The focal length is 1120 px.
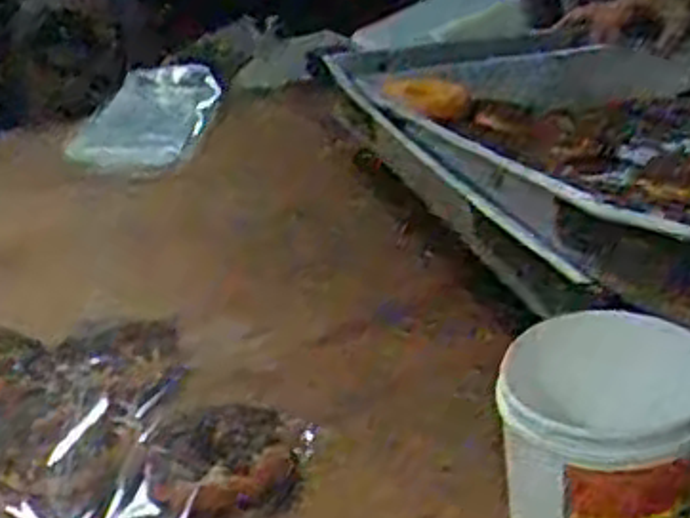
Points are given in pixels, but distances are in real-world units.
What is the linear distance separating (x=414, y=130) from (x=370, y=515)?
34.0 cm

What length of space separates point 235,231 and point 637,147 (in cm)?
43.6

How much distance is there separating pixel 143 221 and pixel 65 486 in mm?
591

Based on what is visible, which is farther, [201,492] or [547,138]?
[547,138]

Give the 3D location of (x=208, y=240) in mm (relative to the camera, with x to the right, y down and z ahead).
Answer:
(-149, -20, 1222)

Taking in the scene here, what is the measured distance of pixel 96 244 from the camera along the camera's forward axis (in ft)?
3.975

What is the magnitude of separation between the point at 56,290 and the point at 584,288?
0.727 meters

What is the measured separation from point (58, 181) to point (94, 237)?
0.072 meters

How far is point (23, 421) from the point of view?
2.255 ft

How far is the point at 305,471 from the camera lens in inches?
26.99

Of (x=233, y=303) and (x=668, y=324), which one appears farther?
(x=233, y=303)

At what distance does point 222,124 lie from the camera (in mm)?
1147

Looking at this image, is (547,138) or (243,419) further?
(547,138)

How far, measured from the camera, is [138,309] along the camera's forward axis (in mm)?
1243

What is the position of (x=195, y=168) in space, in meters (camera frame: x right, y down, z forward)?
(-0.158, -0.095, 1.179)

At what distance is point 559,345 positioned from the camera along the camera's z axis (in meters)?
0.560

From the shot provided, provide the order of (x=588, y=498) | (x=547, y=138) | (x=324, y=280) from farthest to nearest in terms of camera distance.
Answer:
(x=324, y=280)
(x=547, y=138)
(x=588, y=498)

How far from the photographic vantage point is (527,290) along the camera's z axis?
76.8 centimetres

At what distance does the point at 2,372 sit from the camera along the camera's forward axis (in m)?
0.728

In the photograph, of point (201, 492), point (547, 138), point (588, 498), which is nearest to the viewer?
point (588, 498)

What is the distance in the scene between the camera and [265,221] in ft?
3.822

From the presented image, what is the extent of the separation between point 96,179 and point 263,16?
27.0 cm

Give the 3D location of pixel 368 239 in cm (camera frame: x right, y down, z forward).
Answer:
(2.5, -2.1, 115.6)
